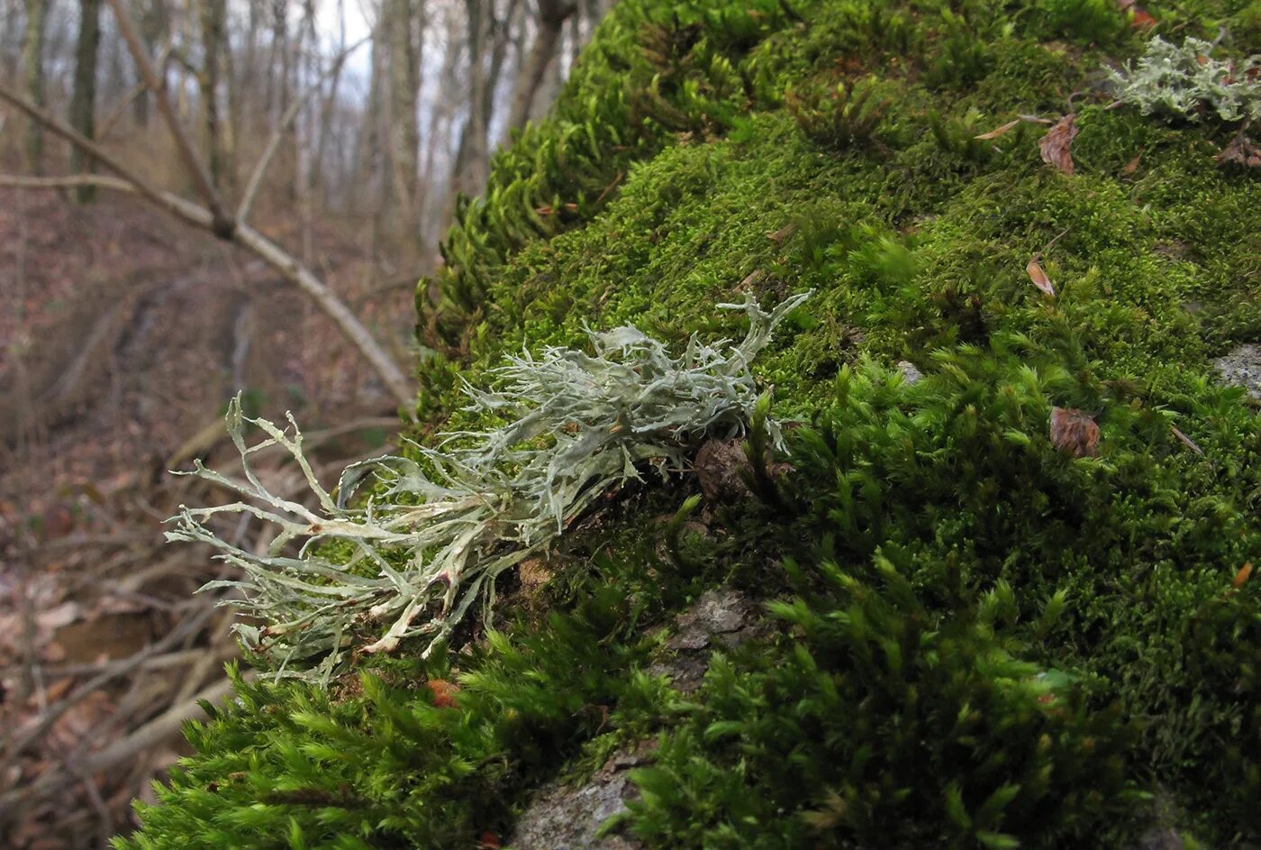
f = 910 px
Q1. The thin branch @ 285,126 is how far from the camera, in cm? A rough figure will do.
A1. 86

Q2. Estimate, in the real 3D scene, the distance from the thin branch @ 285,126 to the spot at pixel 1232,430. [cm] A rough figure will do.
A2. 82

Q3. Is the spot at pixel 1057,165 or is the spot at pixel 1192,438 the farther one from the camera?
A3. spot at pixel 1057,165

Q4. Let me check the distance from the spot at pixel 752,96 to the spot at pixel 1057,165. [cm] A rough figure will do.
A4. 13

Q5. What's the distance from my viewpoint to the spot at pixel 1232,430, in cm? A rough figure will do.
A5. 28

Q6. How far away from the viewer does the spot at pixel 752,96 sit, in cm? A rough figure will do.
A6. 39

